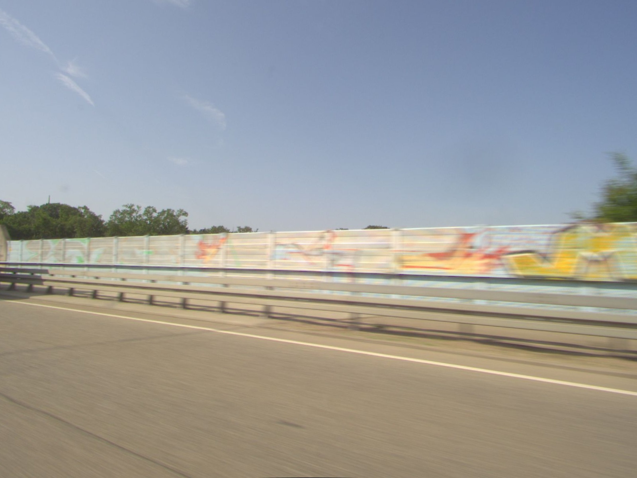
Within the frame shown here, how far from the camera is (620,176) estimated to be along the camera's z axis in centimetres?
1012

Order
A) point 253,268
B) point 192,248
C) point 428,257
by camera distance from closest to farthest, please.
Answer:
point 428,257 < point 253,268 < point 192,248

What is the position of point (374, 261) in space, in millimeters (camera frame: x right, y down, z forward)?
(1473, 576, 10381)

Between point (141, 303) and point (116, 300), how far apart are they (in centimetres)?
92

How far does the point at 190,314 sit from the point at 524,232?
301 inches

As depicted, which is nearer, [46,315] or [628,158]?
[46,315]

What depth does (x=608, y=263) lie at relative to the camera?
7914 millimetres

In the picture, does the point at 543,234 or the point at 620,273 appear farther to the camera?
the point at 543,234

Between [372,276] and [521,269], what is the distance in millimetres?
3486

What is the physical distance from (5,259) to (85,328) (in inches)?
714

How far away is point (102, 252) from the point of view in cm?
1645

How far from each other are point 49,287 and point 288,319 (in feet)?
32.1

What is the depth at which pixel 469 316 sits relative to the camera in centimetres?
617

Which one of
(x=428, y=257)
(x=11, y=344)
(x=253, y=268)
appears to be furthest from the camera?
(x=253, y=268)

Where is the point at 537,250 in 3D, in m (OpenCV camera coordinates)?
(4.69, 0.24, 8.55)

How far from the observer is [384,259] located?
33.6 feet

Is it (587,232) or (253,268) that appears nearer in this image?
(587,232)

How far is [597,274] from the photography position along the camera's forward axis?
797 centimetres

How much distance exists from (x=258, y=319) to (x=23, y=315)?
5.60 m

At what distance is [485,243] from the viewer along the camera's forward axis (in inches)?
356

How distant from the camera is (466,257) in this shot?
9.24 m

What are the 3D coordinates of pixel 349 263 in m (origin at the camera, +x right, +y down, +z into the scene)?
(0.84, 0.64, 10.75)

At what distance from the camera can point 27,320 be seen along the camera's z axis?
8195 mm
